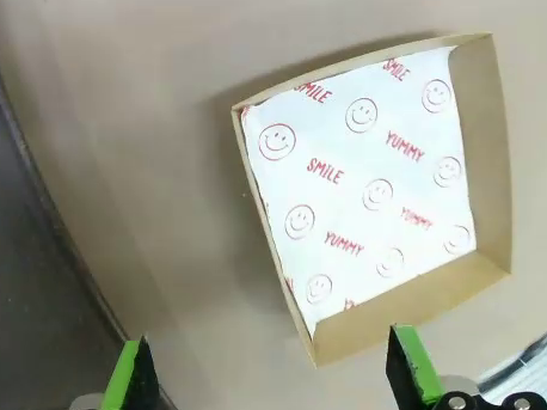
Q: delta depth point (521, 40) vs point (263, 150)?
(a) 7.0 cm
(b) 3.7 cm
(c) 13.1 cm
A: (b)
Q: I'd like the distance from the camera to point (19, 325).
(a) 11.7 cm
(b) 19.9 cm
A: (b)
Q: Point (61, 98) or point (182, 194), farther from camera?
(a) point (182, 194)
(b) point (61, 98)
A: (a)
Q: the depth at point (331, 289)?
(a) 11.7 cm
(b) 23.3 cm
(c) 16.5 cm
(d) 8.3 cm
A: (b)
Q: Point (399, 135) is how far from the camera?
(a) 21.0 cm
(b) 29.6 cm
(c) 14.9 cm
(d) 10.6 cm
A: (a)
